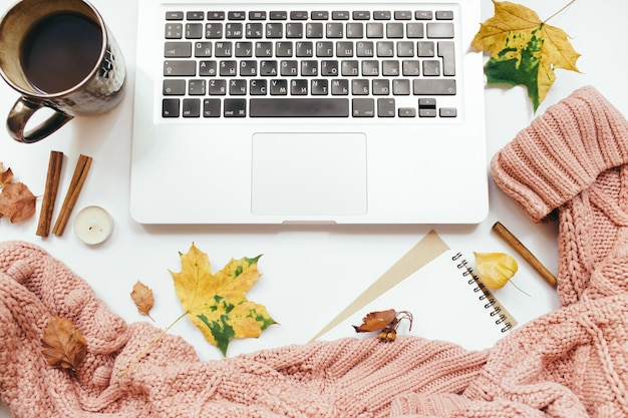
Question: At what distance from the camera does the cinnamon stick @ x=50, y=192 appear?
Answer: 0.805 m

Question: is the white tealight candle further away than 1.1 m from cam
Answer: no

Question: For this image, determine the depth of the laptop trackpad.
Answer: 0.787 m

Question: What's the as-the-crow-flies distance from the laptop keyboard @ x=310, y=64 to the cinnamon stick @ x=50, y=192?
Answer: 0.276 m

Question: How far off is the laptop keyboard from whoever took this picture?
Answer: 0.789 m

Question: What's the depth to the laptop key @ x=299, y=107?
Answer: 0.787 m

